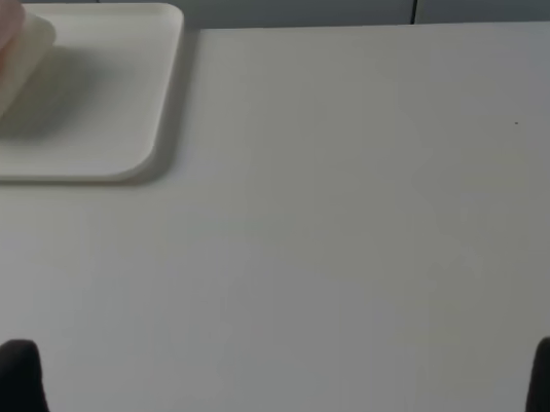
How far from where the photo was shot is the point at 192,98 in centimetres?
54.8

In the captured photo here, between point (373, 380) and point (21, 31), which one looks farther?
point (21, 31)

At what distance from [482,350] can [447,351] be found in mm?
22

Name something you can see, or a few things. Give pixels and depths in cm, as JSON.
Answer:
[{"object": "cream towel", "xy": [15, 65], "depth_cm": 56.3}, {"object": "tray", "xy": [110, 105], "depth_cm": 55.5}]

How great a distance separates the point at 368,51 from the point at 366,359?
310 mm

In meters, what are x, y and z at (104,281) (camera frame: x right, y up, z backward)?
(-0.116, -0.051, -0.427)

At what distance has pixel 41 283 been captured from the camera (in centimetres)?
42.7

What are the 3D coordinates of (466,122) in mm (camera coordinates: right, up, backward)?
(159, 69, -527)

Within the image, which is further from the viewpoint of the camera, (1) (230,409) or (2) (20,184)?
(2) (20,184)

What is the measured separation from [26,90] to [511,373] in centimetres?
45.9

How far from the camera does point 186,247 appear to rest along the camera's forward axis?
1.461 ft

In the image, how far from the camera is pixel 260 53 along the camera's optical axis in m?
0.59

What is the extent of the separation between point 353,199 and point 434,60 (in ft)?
0.62

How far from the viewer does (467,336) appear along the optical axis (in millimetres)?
403

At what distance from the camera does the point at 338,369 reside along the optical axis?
388 millimetres

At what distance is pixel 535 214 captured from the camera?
466 millimetres

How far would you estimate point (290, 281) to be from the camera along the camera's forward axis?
1.402ft
